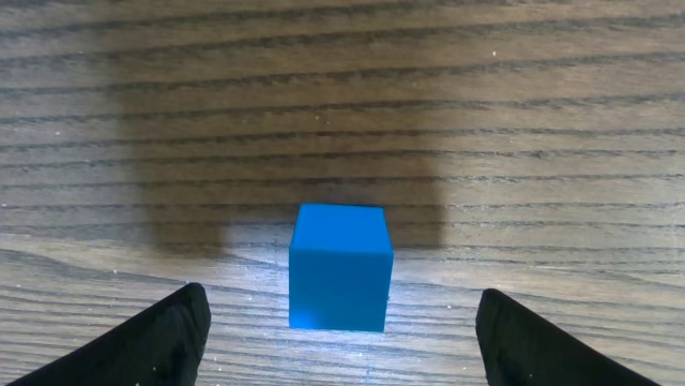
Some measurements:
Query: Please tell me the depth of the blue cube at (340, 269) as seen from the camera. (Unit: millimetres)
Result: Roughly 88 millimetres from the viewpoint.
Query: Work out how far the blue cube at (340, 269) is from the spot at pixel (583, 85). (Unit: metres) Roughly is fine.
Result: Best guess: 0.09 metres.
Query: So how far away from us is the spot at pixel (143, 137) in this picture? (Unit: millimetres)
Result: 104 millimetres, roughly.
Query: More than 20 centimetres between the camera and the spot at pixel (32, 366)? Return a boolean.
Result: false
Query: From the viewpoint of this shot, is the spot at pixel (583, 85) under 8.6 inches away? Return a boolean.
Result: true
